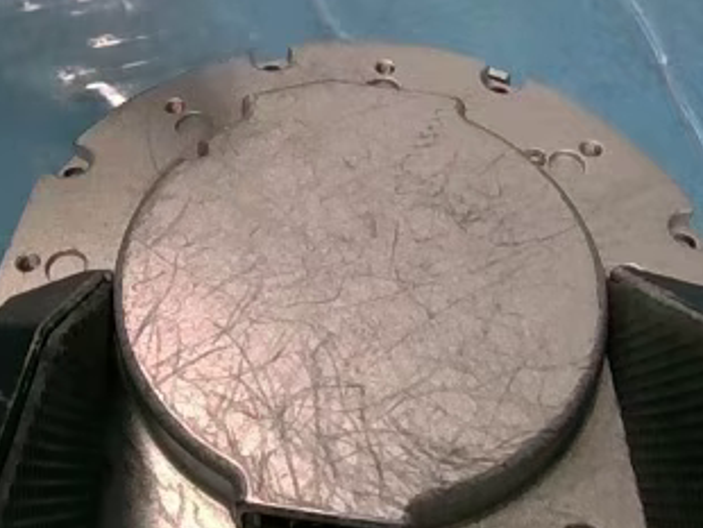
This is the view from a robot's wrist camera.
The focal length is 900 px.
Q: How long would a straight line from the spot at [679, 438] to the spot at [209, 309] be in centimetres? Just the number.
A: 5
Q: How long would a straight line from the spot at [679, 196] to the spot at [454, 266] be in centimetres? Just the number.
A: 4
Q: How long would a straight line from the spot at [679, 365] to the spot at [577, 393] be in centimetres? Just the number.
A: 1
